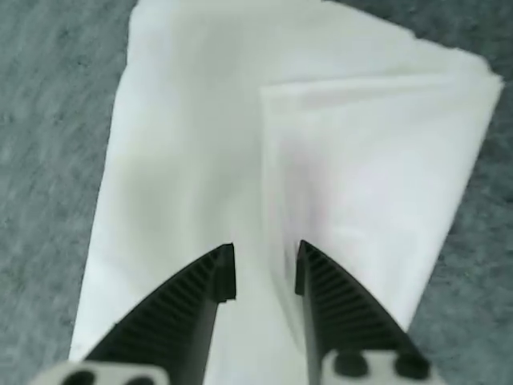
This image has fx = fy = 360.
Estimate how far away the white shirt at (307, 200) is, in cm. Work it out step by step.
True span ≈ 14.8 cm
Endpoints: (105, 162), (448, 227)
Span in the image = √((448 − 105)² + (227 − 162)²) = 349 px
Distance from the camera = focal length × true span ÷ span in the image = 360 × 14.8 ÷ 349 = 15.3 cm
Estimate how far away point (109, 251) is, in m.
0.161
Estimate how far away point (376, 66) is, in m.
0.134
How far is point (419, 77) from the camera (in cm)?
13.1
